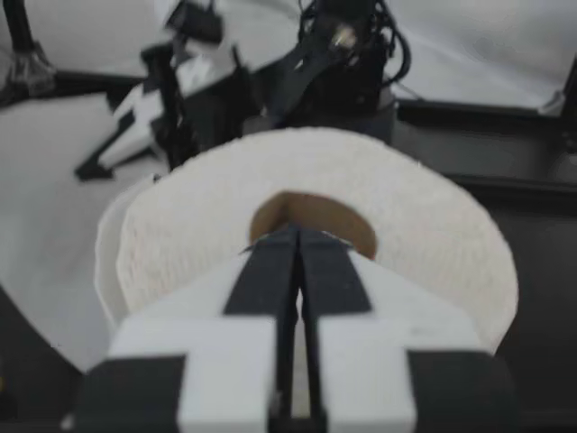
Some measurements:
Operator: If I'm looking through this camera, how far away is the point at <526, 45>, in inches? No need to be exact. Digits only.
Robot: 30
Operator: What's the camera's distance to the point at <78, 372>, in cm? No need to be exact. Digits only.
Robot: 44
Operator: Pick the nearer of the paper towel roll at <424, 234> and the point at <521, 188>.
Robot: paper towel roll at <424, 234>
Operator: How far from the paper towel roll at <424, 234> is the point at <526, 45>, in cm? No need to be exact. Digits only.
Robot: 65
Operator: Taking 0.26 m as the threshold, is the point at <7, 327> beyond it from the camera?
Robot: yes
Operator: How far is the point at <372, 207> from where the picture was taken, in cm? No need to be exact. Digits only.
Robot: 22
